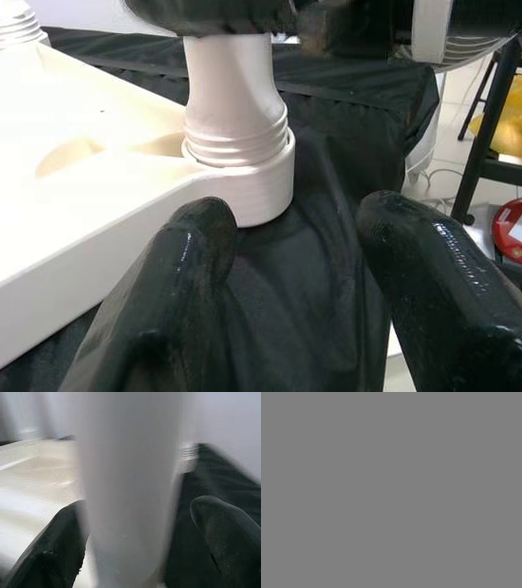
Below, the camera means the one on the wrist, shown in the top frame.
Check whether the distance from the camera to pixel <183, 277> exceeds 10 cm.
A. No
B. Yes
A
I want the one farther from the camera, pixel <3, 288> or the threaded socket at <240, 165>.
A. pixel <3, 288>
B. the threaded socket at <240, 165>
B
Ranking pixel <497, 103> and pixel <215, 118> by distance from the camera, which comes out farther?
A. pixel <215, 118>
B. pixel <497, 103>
B
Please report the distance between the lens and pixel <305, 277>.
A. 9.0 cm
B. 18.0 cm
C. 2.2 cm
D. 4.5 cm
B
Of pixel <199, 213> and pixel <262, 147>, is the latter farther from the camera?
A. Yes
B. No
A
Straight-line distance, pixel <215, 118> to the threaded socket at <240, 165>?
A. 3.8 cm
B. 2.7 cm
B
